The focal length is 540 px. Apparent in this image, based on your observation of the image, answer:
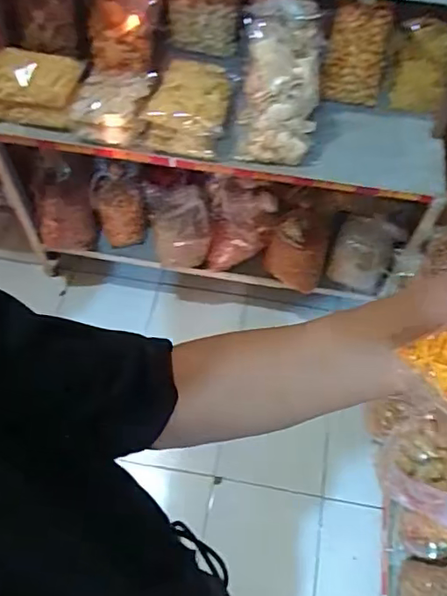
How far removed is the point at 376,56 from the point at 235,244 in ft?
1.903

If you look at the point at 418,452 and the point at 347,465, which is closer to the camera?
the point at 418,452

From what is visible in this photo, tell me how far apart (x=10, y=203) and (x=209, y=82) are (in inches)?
27.39

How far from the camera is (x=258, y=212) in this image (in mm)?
1442

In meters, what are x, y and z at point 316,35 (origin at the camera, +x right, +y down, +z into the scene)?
(0.199, -0.557, 1.153)

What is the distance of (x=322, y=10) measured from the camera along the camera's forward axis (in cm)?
114.3

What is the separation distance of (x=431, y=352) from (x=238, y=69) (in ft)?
4.011

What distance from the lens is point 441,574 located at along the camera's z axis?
1014 millimetres

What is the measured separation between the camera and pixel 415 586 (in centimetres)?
105.0

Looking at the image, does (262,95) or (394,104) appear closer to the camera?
(262,95)

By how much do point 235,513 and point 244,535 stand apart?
6.1cm

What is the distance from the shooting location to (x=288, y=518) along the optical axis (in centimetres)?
140.6

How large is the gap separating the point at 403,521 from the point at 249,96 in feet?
3.237

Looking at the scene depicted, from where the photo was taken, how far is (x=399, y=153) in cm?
125.1

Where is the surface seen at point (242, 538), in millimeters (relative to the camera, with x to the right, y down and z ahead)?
(50, 634, 1397)

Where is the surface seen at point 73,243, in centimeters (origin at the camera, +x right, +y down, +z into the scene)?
(-44.1, -15.9, 157.9)

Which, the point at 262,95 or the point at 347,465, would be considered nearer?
the point at 262,95

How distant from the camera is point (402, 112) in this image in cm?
132.1

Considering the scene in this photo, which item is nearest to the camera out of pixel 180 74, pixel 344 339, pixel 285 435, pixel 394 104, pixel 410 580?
pixel 344 339

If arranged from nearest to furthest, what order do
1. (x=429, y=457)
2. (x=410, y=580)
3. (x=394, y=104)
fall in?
(x=429, y=457)
(x=410, y=580)
(x=394, y=104)

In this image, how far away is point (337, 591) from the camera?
1.307 m

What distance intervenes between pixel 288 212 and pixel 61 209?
63.3 centimetres

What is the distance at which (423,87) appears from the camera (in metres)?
1.266
